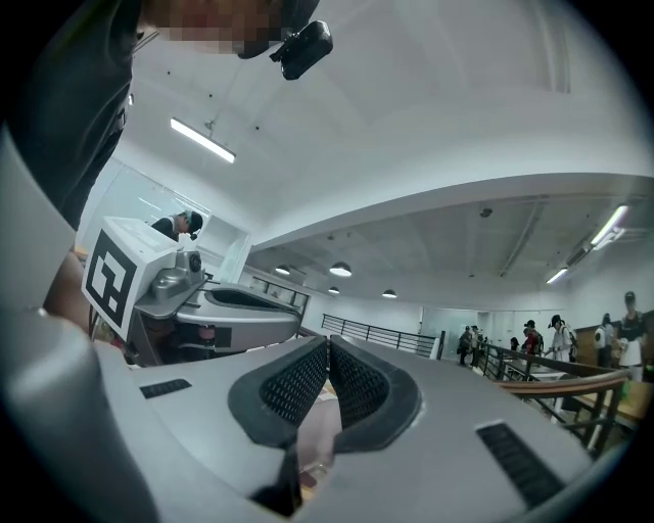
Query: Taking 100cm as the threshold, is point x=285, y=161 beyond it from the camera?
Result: yes
